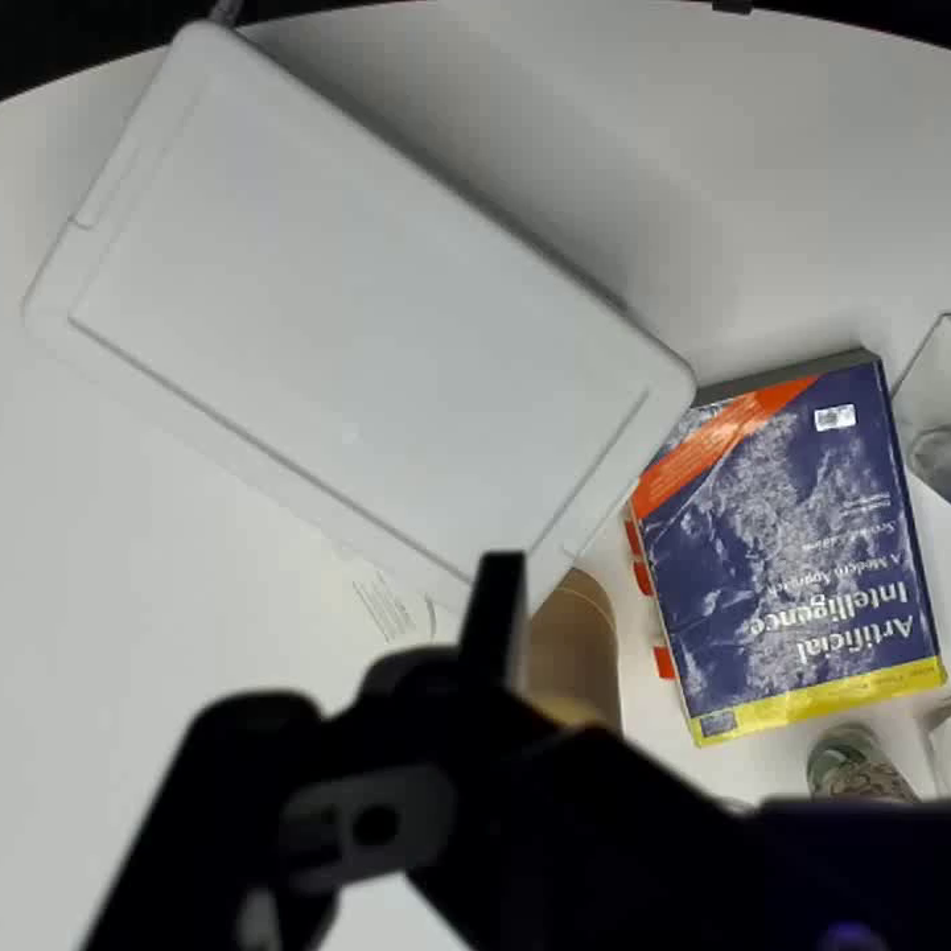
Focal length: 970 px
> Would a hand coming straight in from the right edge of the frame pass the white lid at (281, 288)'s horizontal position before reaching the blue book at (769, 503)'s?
no
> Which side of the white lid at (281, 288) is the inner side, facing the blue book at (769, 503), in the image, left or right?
right
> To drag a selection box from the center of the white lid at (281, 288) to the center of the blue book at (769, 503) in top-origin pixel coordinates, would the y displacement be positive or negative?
positive
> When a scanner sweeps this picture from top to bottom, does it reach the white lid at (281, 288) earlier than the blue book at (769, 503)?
yes
